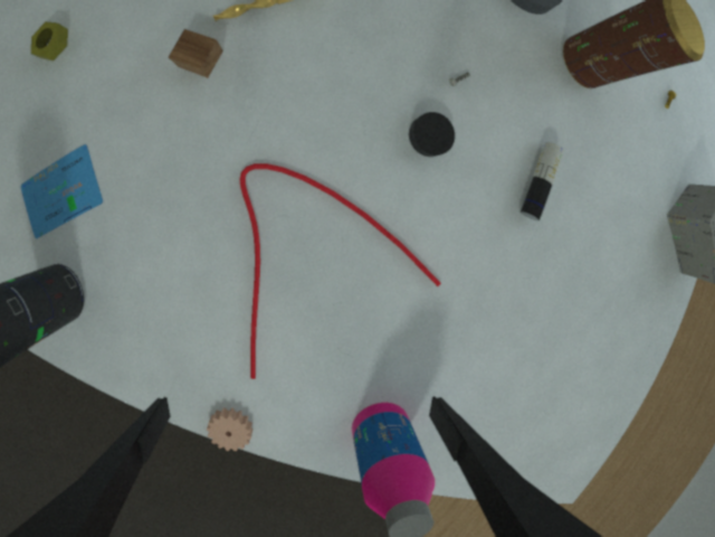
For alignment with the block at pixel (x=196, y=53), the direction of travel is left.
In the wrist camera frame, the gripper points at the battery by going up.
Between the bolt at pixel (x=458, y=78) and the can at pixel (x=6, y=320), the end effector is closest to the can.
Measured at the fingertips, my distance to the gear is 18.3 centimetres.
Looking down the gripper's axis, the fingertips are behind the cap by 13.0 centimetres.
In the gripper's forward direction, the gap from the tips to the block at pixel (x=196, y=53) measures 12.3 centimetres.
The gripper is lined up with the bottle once it moves 6.2 centimetres to the right and 9.3 centimetres down.
